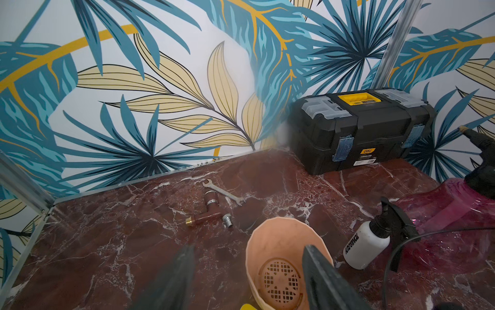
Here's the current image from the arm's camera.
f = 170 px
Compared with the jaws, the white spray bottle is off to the right.
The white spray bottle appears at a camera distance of 318 mm.
